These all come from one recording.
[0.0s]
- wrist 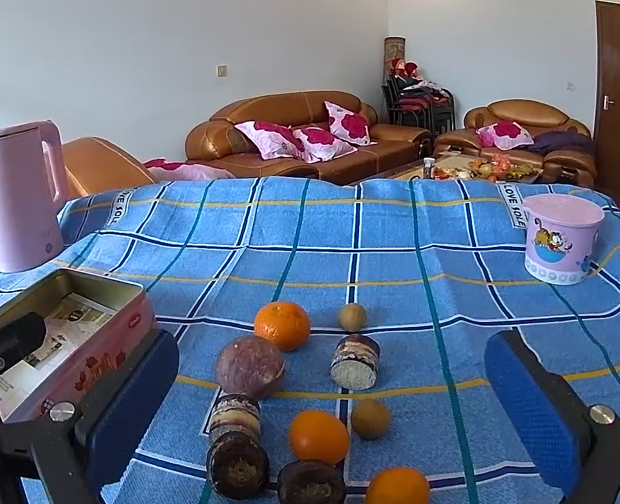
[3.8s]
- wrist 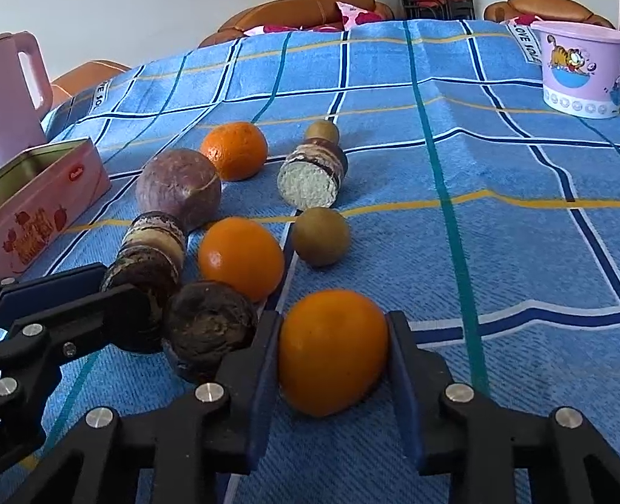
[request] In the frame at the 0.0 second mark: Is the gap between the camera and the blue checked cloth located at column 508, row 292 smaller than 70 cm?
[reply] yes
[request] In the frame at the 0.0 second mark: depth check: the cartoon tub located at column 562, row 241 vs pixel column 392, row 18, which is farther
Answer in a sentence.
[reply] Pixel column 392, row 18 is farther.
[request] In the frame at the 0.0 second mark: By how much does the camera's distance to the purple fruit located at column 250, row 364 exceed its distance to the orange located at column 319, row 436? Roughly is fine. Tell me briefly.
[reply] Just about 4 cm.
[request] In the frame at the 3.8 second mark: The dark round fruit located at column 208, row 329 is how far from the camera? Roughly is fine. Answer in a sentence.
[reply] The dark round fruit located at column 208, row 329 sits about 12 cm away.
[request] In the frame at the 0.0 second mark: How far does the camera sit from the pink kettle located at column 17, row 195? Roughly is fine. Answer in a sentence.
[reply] That's 42 cm.
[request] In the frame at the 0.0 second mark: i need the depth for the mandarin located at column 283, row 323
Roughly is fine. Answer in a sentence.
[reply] The camera is 30 cm from the mandarin located at column 283, row 323.
